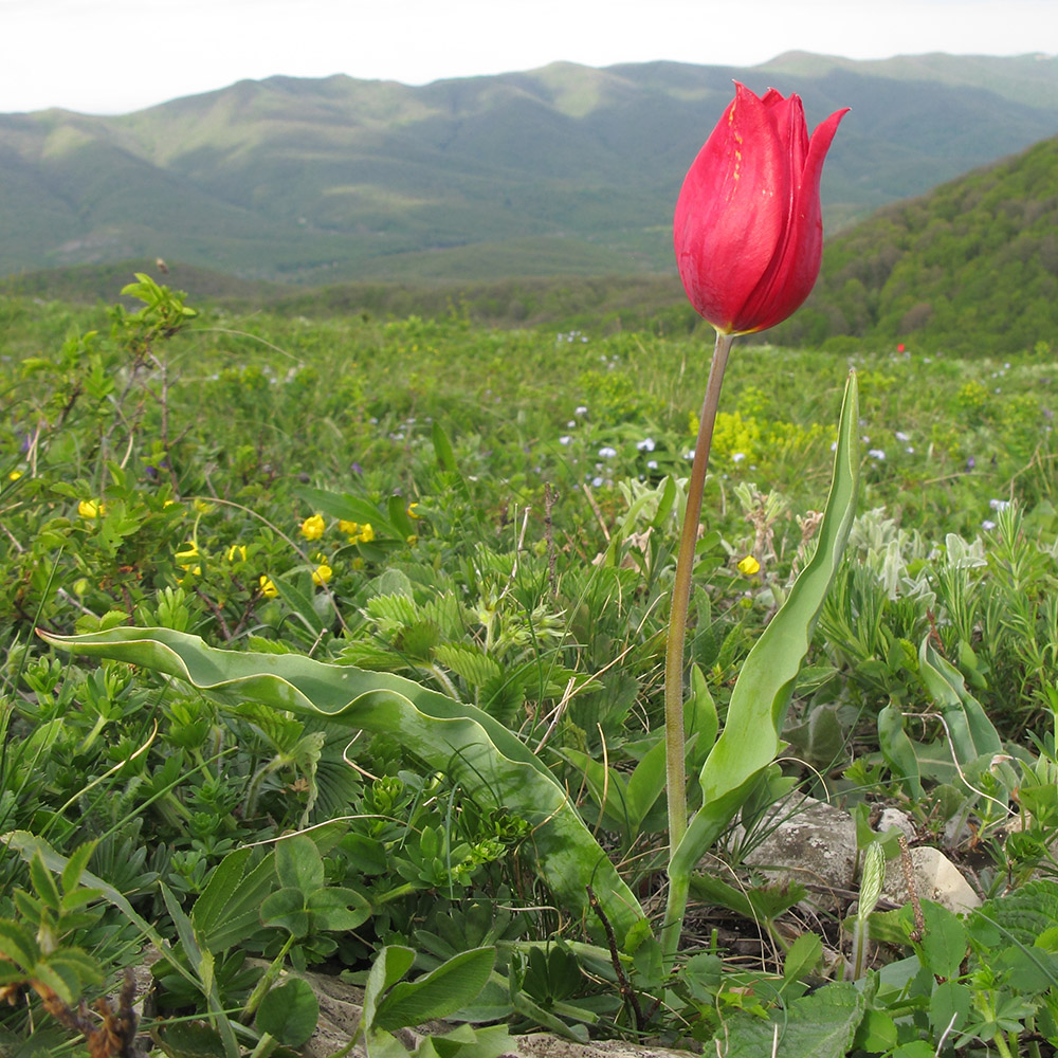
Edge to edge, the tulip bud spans 37 mm.
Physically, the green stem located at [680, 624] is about 155 mm in length.
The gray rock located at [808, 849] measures 35 mm across.
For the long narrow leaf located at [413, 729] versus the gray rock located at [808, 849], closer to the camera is the long narrow leaf.
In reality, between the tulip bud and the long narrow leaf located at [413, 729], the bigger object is the long narrow leaf.
